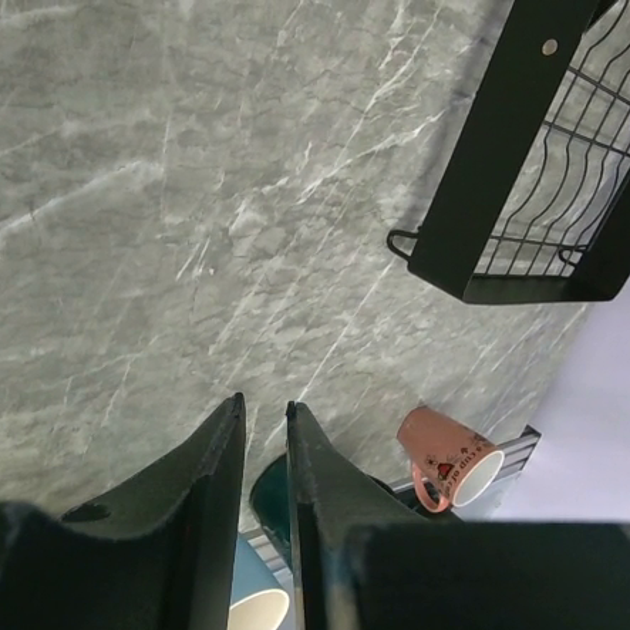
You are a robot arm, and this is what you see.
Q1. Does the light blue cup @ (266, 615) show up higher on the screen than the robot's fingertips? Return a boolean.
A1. false

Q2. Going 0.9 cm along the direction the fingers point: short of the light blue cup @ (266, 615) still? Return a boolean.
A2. true

